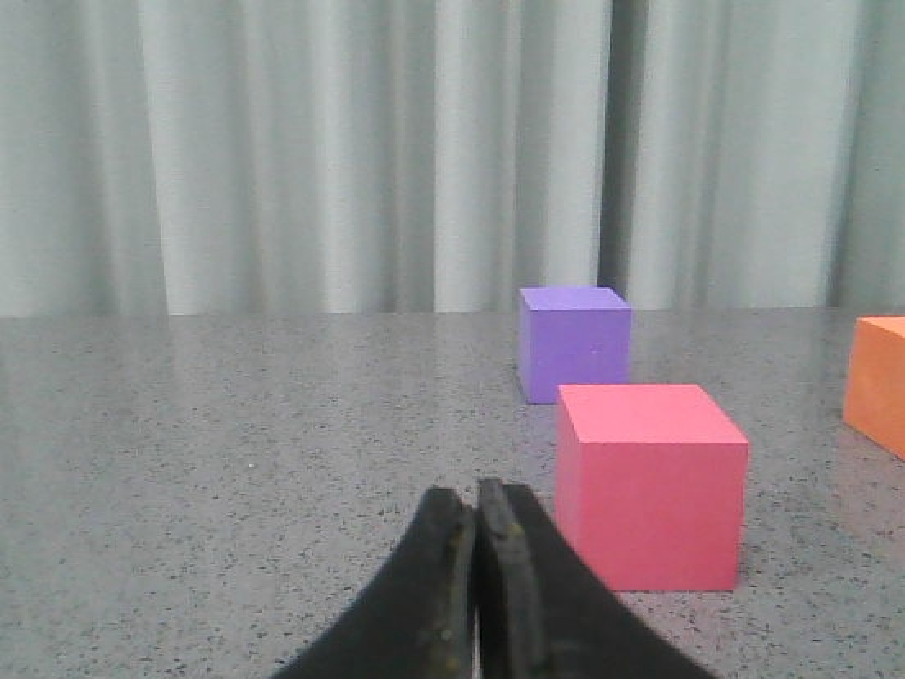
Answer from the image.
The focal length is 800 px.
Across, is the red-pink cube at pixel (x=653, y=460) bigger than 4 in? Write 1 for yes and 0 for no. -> 0
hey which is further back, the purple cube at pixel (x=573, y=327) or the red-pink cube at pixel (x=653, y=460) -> purple cube
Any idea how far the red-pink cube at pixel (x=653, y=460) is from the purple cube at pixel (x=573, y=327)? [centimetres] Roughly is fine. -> 20
